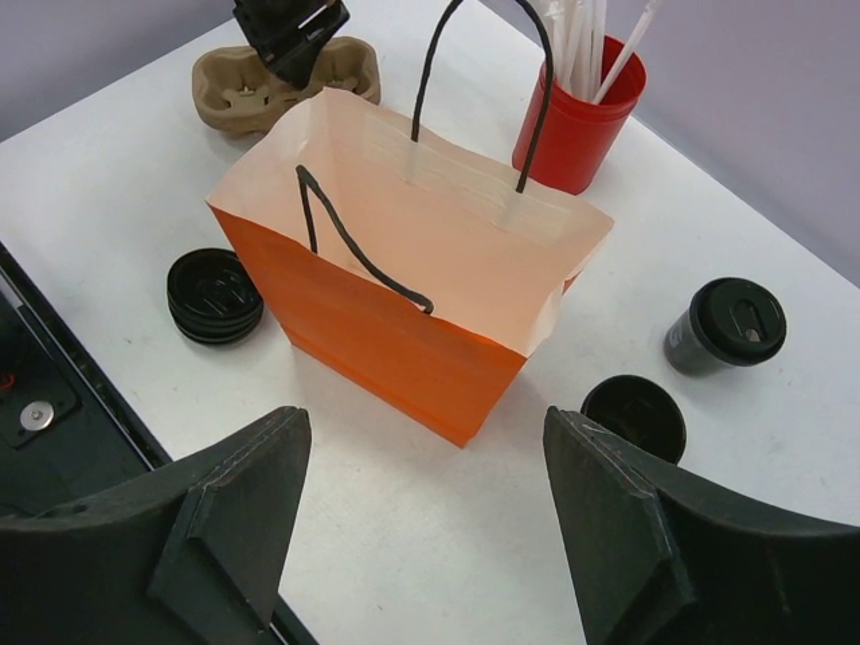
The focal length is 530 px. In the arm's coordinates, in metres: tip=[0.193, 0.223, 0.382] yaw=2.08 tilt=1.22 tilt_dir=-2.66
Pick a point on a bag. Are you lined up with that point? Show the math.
Bag: pixel (434, 269)
Where the gripper would land if lowered straight down: (391, 479)
Gap right in the picture ~ 0.030 m
Gap up in the picture ~ 0.158 m
Picture right, in the arm's axes = (cos(yaw), sin(yaw)) = (cos(2.08), sin(2.08)) = (-0.487, 0.873)
Picture up, in the arm's axes = (-sin(yaw), cos(yaw)) = (-0.873, -0.487)
Move = gap right * picture right + gap up * picture up = 0.030 * (-0.487, 0.873) + 0.158 * (-0.873, -0.487) = (-0.153, -0.051) m
Target = tip + move = (0.193, 0.223) + (-0.153, -0.051) = (0.040, 0.172) m
Length of the move = sqrt((-0.153)**2 + (-0.051)**2) = 0.161 m
Lined up (within 0.02 m)? 0.161 >= 0.02, so no
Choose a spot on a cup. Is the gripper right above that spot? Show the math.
Cup: pixel (733, 325)
Where the gripper would land if lowered straight down: (391, 479)
Gap right in the picture ~ 0.308 m
Gap up in the picture ~ 0.129 m
Picture right, in the arm's axes = (cos(yaw), sin(yaw)) = (cos(2.08), sin(2.08)) = (-0.487, 0.873)
Picture up, in the arm's axes = (-sin(yaw), cos(yaw)) = (-0.873, -0.487)
Move = gap right * picture right + gap up * picture up = 0.308 * (-0.487, 0.873) + 0.129 * (-0.873, -0.487) = (-0.263, 0.206) m
Target = tip + move = (0.193, 0.223) + (-0.263, 0.206) = (-0.070, 0.429) m
Length of the move = sqrt((-0.263)**2 + 0.206**2) = 0.334 m
Lined up (within 0.02 m)? 0.334 >= 0.02, so no
